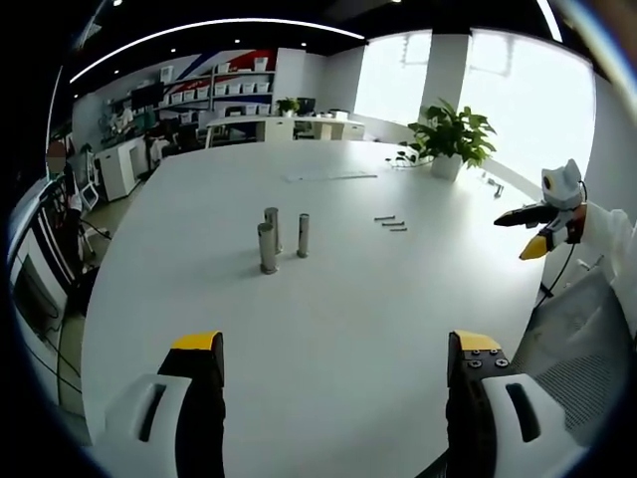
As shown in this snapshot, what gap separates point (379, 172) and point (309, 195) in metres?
0.336

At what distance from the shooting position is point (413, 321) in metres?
0.226

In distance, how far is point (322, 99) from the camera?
4.504 meters

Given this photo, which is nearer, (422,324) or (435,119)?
(422,324)

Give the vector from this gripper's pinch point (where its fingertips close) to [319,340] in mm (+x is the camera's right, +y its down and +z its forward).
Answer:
(-15, 40, 82)

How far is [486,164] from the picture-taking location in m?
1.835

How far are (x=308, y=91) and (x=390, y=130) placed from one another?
113.97 inches

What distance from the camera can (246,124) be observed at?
155.75 inches

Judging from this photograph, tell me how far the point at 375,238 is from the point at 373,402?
26.0 centimetres

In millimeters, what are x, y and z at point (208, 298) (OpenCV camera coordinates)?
(-147, 66, 215)

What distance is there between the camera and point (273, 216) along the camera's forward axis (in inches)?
10.26

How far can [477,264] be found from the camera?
331 millimetres

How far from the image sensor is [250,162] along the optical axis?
0.632 metres

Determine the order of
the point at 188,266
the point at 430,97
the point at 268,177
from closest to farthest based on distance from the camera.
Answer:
the point at 188,266
the point at 268,177
the point at 430,97

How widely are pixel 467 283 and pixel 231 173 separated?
0.631 metres

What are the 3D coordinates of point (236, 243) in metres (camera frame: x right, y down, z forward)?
(-0.147, 0.001, 0.301)

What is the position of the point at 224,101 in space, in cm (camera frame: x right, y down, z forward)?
(-250.8, -331.2, 361.3)

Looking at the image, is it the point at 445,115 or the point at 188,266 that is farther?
the point at 445,115

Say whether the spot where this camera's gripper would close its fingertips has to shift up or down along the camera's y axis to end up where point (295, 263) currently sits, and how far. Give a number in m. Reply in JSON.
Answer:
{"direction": "up", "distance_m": 0.031}

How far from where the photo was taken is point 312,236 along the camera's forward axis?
339mm

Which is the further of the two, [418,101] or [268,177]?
[418,101]

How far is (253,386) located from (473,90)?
3.067 m

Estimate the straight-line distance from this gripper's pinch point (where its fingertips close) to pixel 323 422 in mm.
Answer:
95

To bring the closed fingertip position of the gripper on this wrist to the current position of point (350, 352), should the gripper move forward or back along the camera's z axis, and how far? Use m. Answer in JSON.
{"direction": "forward", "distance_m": 0.075}

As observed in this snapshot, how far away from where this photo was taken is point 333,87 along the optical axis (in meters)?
4.037

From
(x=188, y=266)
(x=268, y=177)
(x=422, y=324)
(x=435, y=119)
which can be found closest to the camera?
(x=422, y=324)

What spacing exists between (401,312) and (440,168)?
31.13 inches
